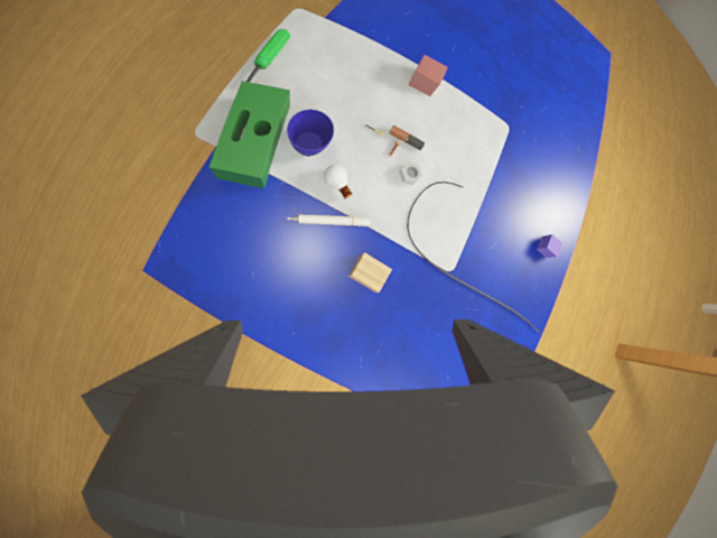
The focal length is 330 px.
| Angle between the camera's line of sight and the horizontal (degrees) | 79 |
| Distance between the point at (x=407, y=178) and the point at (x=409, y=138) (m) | 0.06 |
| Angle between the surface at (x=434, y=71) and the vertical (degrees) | 90 |
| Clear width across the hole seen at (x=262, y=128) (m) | 0.02 |
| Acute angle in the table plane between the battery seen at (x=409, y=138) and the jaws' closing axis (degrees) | 26 |
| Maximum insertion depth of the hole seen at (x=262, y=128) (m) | 0.04 |
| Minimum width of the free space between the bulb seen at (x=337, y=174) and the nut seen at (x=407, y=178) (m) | 0.07 |
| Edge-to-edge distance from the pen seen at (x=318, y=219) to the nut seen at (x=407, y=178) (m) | 0.07 |
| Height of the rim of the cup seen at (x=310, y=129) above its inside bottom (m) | 0.04 |
